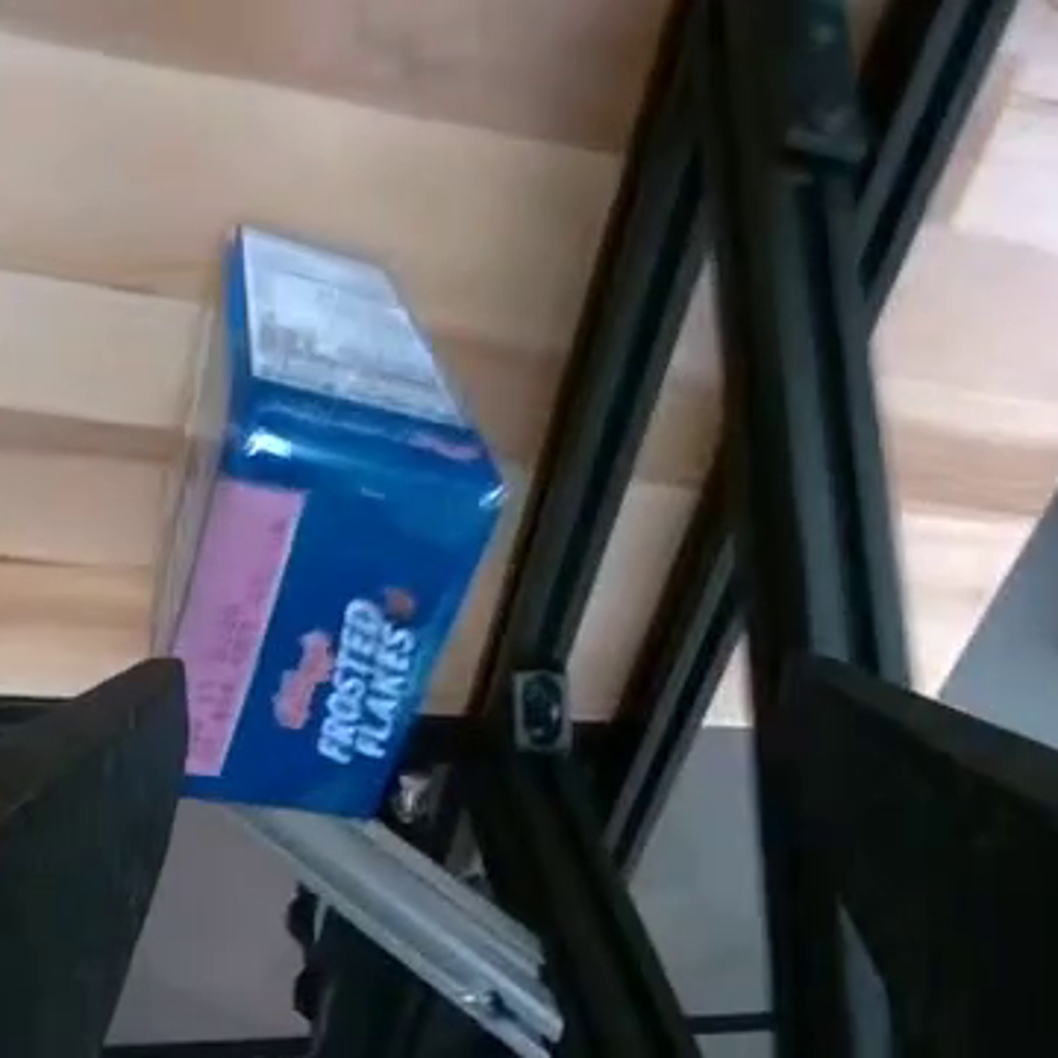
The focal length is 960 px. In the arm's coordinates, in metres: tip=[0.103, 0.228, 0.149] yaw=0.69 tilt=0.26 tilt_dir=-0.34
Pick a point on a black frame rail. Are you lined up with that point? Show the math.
Black frame rail: pixel (571, 524)
Where the gripper would land: (432, 493)
Error right in the image ≈ 0.059 m
Error up in the image ≈ -0.077 m
Image right, in the arm's axes = (cos(yaw), sin(yaw)) = (cos(0.69), sin(0.69)) = (0.771, 0.637)
Image up, in the arm's axes = (-sin(yaw), cos(yaw)) = (-0.637, 0.771)
Move = error right × image right + error up × image up = 0.059 × (0.771, 0.637) + (-0.077) × (-0.637, 0.771) = (0.095, -0.022) m
Target = tip + move = (0.103, 0.228) + (0.095, -0.022) = (0.198, 0.206) m
Distance to move = √(0.095² + (-0.022)²) = 0.098 m
Lined up (within 0.02 m)? 0.098 ≥ 0.02, so no
